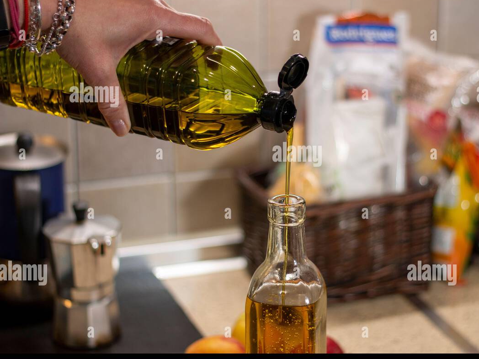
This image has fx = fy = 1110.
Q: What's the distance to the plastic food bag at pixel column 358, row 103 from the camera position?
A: The camera is separated from the plastic food bag at pixel column 358, row 103 by 134.5 centimetres.
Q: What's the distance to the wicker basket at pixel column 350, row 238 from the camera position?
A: The camera is separated from the wicker basket at pixel column 350, row 238 by 130.2 centimetres.
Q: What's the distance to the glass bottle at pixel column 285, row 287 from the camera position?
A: The camera is separated from the glass bottle at pixel column 285, row 287 by 95.1 centimetres.
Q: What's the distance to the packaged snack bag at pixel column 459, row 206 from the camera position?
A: The camera is separated from the packaged snack bag at pixel column 459, row 206 by 137.1 centimetres.
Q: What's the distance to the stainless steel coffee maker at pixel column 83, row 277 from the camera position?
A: The camera is separated from the stainless steel coffee maker at pixel column 83, row 277 by 121.2 centimetres.
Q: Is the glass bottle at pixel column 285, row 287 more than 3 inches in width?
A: No
